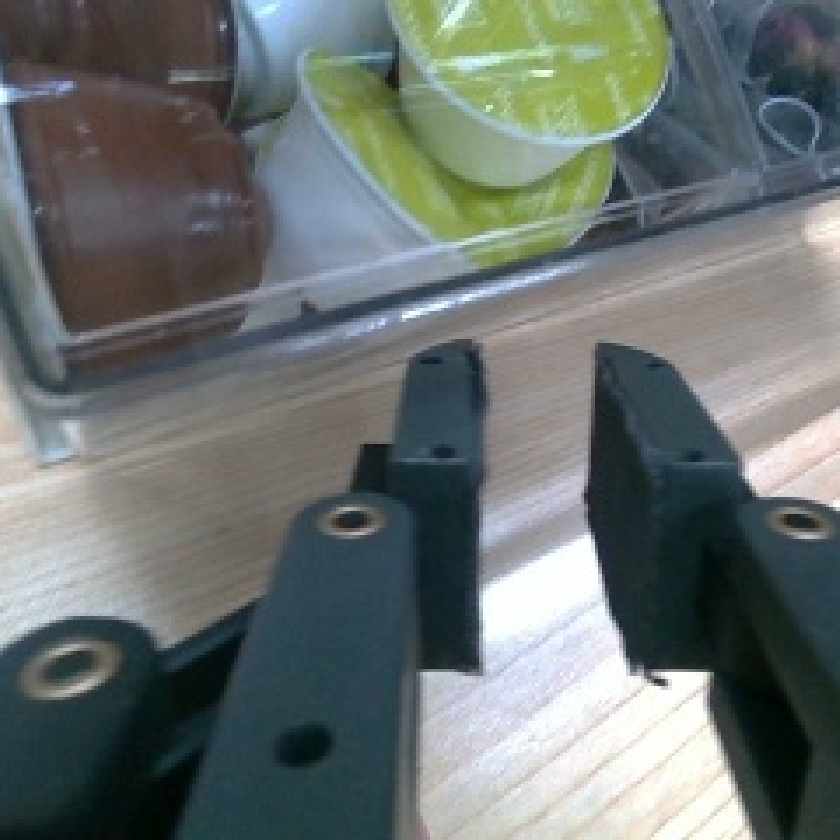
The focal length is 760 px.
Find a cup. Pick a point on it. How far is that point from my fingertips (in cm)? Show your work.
Where the fingertips would meet: at (520, 387), depth: about 10.8 cm
Cup: at (530, 75), depth: about 13.0 cm
Forward = object depth - fingertip depth = 13.0 - 10.8 = 2.2 cm
Right of the fingertips: about 0.3 cm
Down from the fingertips: about -5.5 cm
Straight-line distance = sqrt(forward^2 + right^2 + down^2) = sqrt(2.2^2 + 0.3^2 + (-5.5)^2) = 5.9 cm
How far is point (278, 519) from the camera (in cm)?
17.0
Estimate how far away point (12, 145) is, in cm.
9.3
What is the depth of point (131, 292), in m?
0.10
